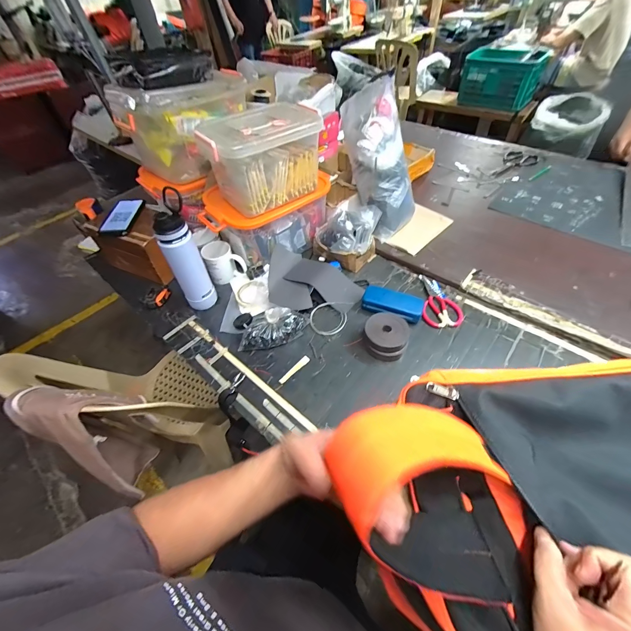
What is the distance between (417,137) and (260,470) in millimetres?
1564

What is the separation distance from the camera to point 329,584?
0.554m

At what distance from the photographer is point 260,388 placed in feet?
2.111

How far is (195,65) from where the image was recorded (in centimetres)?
72.7

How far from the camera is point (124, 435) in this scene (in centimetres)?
74.1

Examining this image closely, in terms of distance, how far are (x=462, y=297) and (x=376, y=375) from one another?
1.147ft

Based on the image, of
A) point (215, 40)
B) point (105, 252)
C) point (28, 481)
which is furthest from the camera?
point (215, 40)

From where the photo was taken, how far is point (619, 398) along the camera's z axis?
386mm

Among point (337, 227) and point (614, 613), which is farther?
point (337, 227)

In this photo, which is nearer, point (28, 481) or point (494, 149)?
point (494, 149)

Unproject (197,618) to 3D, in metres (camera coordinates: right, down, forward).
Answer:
(-0.097, 0.248, 0.242)

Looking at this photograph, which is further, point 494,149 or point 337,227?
point 494,149

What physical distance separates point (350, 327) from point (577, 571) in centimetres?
53.6

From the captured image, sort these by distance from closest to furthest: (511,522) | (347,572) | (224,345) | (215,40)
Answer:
(511,522) < (347,572) < (224,345) < (215,40)

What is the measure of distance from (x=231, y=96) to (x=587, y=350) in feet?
3.666

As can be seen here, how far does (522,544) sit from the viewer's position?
32.2cm

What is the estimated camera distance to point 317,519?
1.978ft

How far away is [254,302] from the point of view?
0.771 meters

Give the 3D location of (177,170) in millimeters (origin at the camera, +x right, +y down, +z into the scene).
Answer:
(-385, -404, 821)

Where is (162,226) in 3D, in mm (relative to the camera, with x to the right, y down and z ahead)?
(-323, -187, 622)

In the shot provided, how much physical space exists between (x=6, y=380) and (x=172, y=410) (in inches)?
16.51

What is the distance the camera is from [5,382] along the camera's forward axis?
2.291 ft

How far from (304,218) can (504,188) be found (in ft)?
2.547
